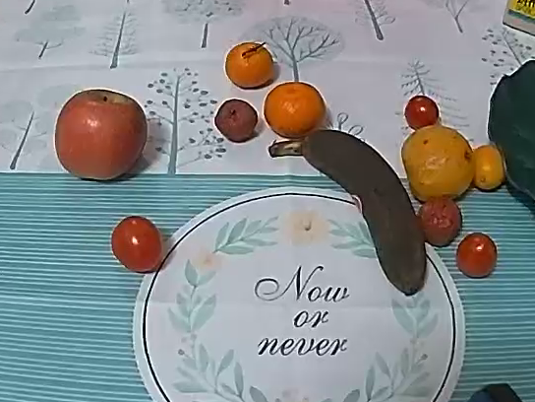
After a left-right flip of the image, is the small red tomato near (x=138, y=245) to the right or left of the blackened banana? right
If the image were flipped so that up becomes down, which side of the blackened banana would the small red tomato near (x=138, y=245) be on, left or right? left
